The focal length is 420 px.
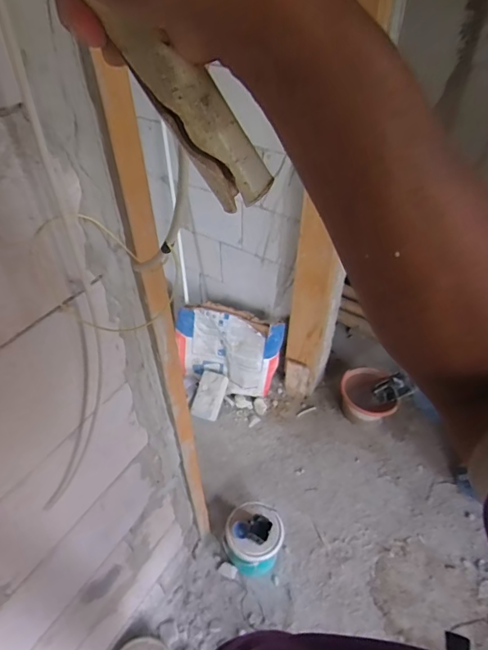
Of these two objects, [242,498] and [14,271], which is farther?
[242,498]

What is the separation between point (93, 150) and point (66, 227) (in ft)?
0.277

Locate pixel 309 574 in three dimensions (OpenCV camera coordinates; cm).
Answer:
(20.3, 77.8, 126.9)

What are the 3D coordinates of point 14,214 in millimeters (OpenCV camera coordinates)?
(-220, -105, 399)

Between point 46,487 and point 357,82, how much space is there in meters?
0.623

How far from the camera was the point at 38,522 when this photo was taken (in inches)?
23.46

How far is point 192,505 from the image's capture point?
3.633ft

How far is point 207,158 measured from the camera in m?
0.199

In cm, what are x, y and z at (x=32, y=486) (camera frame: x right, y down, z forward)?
(-29.3, 22.3, 55.7)

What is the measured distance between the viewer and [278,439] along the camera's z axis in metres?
1.635

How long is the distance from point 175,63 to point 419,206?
117 mm

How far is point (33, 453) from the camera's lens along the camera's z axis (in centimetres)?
53.7

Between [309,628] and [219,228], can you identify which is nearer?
[309,628]

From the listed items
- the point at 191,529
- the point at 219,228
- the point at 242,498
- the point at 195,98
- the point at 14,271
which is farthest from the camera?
the point at 219,228

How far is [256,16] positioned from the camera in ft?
0.449

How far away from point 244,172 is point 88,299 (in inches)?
14.73

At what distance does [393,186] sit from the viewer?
178 millimetres

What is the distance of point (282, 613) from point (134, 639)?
0.428 metres

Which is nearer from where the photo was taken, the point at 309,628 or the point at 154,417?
the point at 154,417

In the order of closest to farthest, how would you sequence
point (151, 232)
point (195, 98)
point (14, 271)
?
point (195, 98)
point (14, 271)
point (151, 232)

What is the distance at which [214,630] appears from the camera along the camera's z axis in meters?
1.169

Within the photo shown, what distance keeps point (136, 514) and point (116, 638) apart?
41.0 centimetres

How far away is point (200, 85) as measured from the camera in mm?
180
